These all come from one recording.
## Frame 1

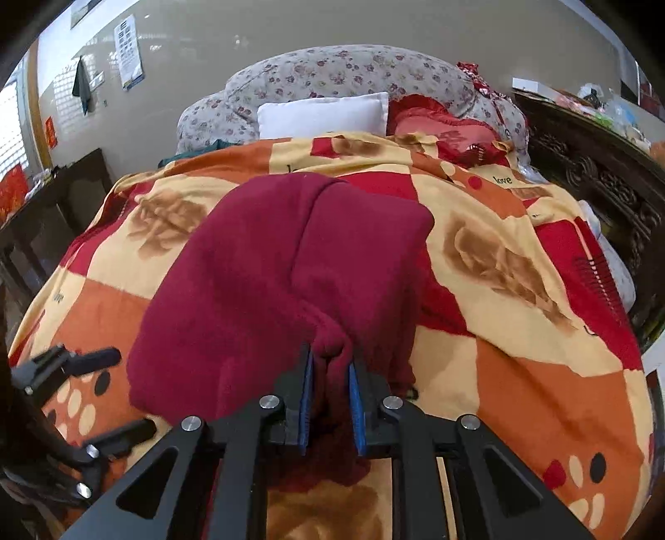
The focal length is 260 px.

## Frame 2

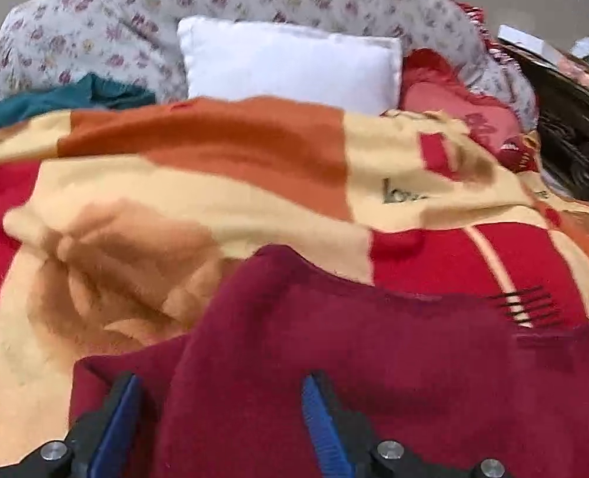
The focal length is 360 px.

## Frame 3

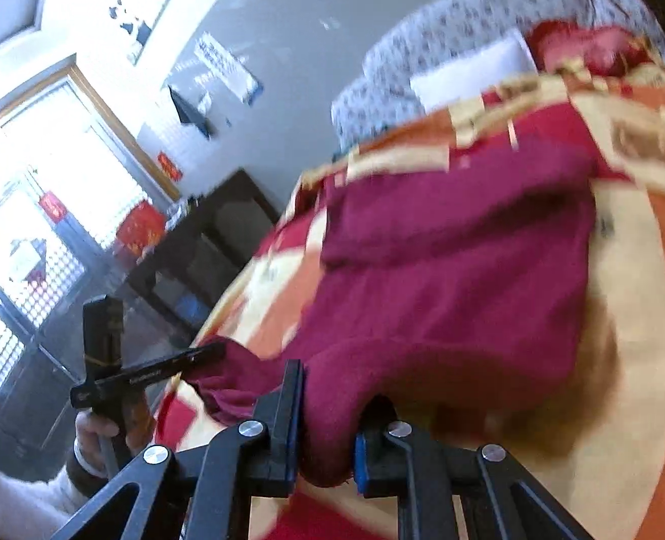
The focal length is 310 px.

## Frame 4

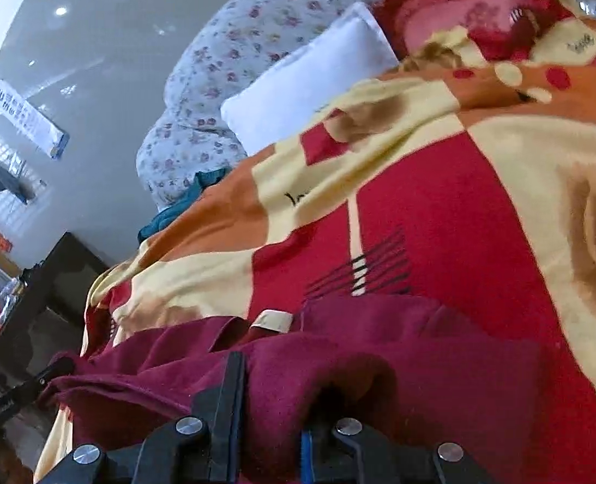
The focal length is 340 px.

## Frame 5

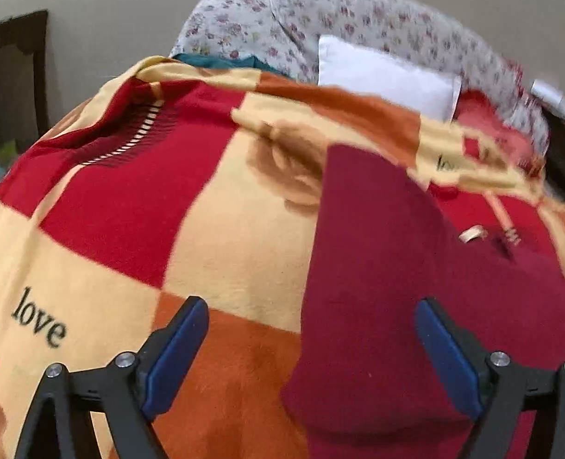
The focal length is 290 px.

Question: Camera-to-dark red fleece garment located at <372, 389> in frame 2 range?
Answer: 11.9 centimetres

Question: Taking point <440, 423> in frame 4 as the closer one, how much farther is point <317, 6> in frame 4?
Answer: 46.8 centimetres

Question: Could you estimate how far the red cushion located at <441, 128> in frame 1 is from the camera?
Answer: 59.7 centimetres

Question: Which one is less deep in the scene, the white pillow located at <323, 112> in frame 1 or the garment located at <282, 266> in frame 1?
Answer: the garment

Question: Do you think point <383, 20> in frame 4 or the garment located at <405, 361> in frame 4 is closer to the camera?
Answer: the garment located at <405, 361> in frame 4

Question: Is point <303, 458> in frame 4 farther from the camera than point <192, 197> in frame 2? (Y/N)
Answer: N

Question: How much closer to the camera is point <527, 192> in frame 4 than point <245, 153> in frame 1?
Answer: 24.3 centimetres

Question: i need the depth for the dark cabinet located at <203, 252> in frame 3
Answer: 252.0 centimetres

